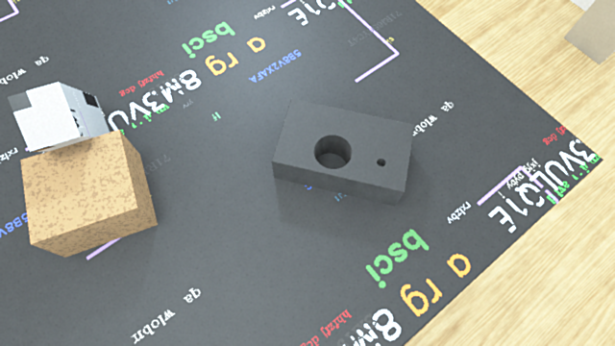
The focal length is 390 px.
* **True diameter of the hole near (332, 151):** 3.7 cm
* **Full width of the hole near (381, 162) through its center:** 0.9 cm
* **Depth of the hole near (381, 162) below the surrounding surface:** 1.3 cm
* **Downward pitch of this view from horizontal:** 66°
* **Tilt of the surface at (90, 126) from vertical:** 0°
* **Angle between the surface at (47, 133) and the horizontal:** 29°
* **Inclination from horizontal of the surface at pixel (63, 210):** 0°
